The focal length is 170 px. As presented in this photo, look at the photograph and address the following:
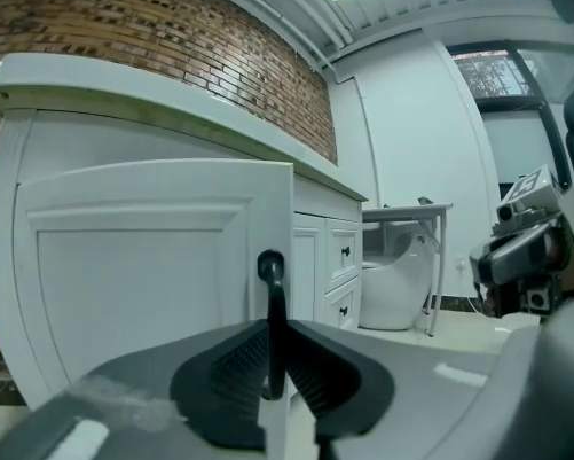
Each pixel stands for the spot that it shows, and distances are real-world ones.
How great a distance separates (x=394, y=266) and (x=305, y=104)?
56.33 inches

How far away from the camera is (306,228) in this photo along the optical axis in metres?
0.42

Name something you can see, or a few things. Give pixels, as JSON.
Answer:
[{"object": "door panel", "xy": [130, 269]}, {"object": "handle", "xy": [272, 314]}]

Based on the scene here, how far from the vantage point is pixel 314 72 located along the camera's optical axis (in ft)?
5.03

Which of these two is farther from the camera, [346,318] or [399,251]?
[399,251]

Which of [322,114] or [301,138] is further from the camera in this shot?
[322,114]

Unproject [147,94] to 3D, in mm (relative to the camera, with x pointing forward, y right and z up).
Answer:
(127, -153, 155)

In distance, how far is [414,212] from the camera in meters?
0.88

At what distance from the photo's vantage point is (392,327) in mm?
904

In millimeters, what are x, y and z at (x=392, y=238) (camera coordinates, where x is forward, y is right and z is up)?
(1360, 891, -67)

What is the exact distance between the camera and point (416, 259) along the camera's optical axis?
891mm

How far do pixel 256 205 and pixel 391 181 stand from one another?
1.63 meters

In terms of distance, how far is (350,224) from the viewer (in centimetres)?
64.4

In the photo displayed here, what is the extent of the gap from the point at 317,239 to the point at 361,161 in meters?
1.44

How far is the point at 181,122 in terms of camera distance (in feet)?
0.59

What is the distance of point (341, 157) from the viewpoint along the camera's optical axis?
1.68 meters

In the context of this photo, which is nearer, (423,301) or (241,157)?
(241,157)

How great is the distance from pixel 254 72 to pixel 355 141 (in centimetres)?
113.7
